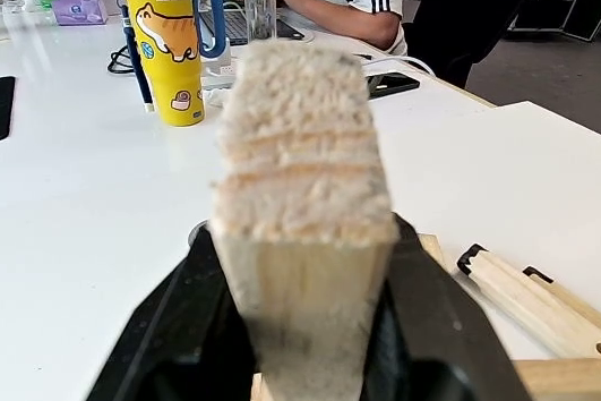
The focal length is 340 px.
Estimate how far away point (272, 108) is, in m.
0.061
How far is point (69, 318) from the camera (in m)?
0.282
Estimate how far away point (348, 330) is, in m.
0.061
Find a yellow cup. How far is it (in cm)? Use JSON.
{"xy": [162, 0], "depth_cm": 43.7}
